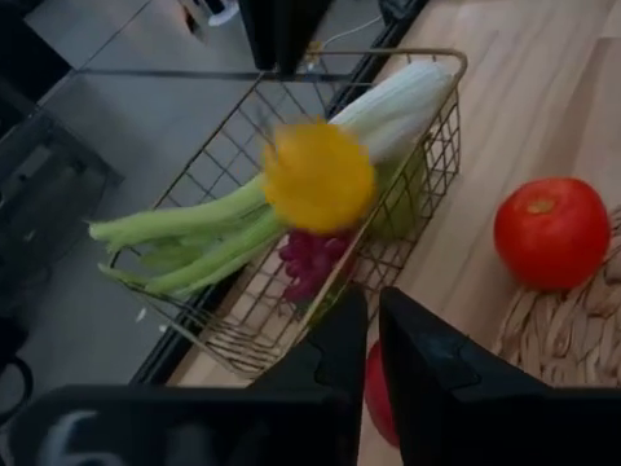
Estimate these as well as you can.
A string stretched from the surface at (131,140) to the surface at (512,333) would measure 109.4 inches.
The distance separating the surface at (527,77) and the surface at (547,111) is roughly 2.5 inches.
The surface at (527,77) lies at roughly 17.2 inches from the camera.
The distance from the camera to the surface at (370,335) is 13.6 inches.
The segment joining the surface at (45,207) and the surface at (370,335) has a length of 111.1 inches.
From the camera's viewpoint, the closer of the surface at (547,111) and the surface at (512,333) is the surface at (512,333).
